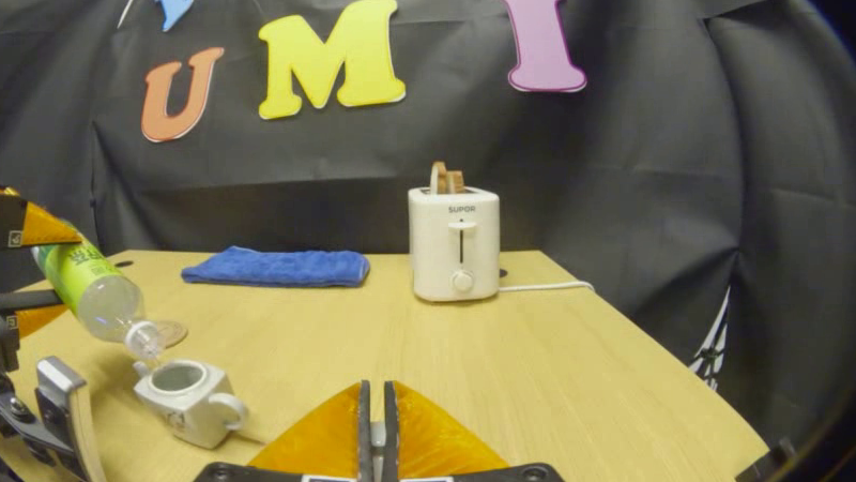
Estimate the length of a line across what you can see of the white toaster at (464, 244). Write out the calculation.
Real size: about 12.5 cm
Opposite edges: (410, 244), (499, 244)
Size in pixels = 499 - 410 = 89 px
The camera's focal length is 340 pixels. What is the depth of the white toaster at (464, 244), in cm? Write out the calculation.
Distance from the camera = focal length * real size / size in pixels = 340 * 12.5 / 89 = 47.8 cm
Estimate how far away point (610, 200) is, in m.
0.573
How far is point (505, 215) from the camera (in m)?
0.667
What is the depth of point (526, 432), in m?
0.200
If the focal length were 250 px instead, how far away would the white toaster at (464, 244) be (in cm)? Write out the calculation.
Distance from the camera = focal length * real size / size in pixels = 250 * 12.5 / 89 = 35.1 cm
